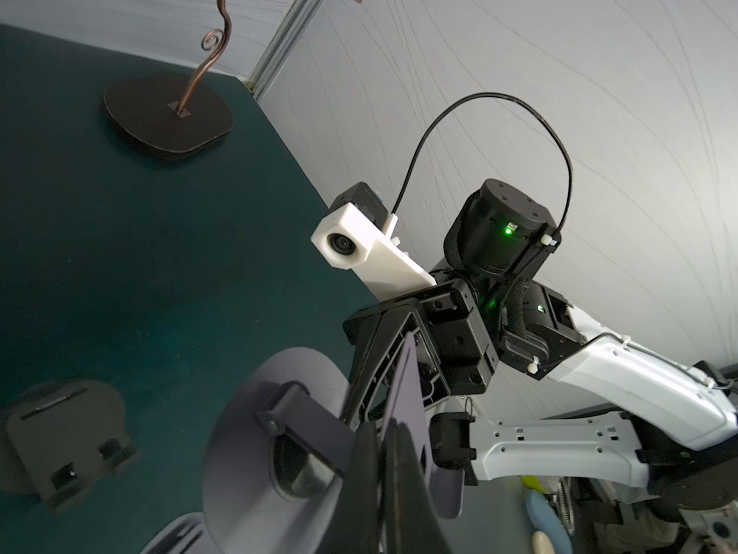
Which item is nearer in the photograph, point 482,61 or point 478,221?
point 478,221

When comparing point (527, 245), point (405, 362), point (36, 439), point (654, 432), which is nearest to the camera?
point (405, 362)

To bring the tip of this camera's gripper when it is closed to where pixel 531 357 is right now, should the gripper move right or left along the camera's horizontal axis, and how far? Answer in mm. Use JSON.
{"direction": "right", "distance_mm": 133}

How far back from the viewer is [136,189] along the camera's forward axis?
0.427 metres

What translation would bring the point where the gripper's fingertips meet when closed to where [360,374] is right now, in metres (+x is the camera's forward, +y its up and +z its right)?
(0.088, -0.006, -0.011)

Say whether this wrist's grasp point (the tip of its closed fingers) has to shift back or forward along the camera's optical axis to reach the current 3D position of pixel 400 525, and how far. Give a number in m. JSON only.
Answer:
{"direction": "back", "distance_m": 0.035}

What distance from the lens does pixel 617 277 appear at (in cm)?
54.8

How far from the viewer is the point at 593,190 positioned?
52.2 centimetres

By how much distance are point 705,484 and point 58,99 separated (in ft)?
2.684

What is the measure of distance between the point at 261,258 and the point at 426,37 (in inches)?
19.14

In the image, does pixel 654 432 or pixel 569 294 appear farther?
pixel 569 294

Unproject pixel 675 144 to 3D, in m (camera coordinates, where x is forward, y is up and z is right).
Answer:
(0.455, 0.196, 0.484)

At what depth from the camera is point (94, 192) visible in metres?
0.389

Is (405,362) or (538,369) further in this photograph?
(538,369)

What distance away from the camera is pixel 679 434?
0.917ft

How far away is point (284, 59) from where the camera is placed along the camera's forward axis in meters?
0.705

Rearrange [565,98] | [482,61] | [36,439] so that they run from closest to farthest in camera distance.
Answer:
[36,439]
[565,98]
[482,61]

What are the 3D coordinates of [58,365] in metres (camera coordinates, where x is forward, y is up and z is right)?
(0.304, -0.076, -0.282)

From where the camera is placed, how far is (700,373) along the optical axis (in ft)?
0.932

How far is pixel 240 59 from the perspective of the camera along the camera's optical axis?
67.5 centimetres

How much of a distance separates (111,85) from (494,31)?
599 millimetres

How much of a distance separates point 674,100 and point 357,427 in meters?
0.637

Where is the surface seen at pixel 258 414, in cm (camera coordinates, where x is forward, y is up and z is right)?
(13.6, -5.4, -4.6)

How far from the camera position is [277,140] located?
2.292 feet

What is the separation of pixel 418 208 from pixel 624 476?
520mm

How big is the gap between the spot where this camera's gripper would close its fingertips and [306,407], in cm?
5.0

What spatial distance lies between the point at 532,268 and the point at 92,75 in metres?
0.626
